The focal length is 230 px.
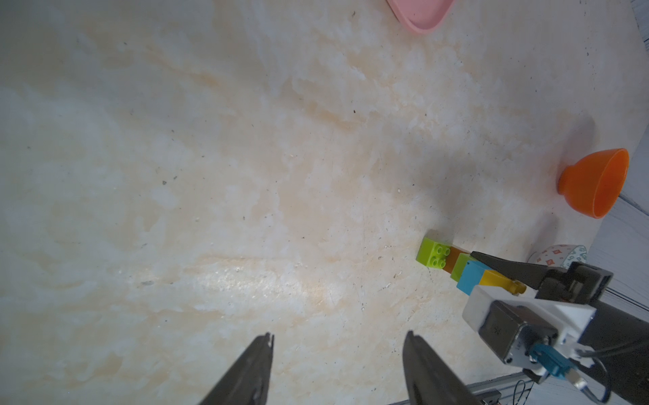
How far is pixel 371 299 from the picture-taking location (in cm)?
28.3

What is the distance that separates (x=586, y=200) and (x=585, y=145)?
0.423ft

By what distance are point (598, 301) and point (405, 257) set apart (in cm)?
16.2

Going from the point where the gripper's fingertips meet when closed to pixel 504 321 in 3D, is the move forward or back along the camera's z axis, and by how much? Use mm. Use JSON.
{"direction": "forward", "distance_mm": 48}

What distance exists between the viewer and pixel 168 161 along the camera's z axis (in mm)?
162

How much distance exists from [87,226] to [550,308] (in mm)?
326

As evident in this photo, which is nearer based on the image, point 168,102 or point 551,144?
point 168,102

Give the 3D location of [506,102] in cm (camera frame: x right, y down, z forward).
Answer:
(23.2, -13.8, 30.0)

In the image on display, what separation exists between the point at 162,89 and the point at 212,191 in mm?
70

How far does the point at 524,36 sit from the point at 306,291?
1.291ft

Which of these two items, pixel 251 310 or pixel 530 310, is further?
pixel 251 310

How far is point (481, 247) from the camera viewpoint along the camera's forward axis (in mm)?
359

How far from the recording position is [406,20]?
20.3 centimetres

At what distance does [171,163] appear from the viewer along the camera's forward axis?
163 millimetres

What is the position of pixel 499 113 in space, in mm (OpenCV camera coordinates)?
(221, -122, 299)

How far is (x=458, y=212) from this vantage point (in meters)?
0.31

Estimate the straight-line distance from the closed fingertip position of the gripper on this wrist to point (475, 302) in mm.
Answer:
126

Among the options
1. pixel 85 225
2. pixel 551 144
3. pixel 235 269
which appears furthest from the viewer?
pixel 551 144

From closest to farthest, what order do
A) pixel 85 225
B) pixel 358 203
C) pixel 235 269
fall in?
pixel 85 225
pixel 235 269
pixel 358 203

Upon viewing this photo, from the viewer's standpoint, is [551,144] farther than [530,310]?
Yes

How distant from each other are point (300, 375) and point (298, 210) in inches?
7.35

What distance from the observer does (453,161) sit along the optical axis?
0.28 m

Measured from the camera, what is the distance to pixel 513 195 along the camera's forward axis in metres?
0.36

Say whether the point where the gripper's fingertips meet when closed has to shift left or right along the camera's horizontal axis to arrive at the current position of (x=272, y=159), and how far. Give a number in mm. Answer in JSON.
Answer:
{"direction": "left", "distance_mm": 49}

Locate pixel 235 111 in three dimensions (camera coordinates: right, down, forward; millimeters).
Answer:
(-73, -72, 172)

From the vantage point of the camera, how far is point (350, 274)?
0.26 m

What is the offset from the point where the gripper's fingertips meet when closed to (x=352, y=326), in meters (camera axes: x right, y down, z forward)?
(0.026, 0.082, 0.185)
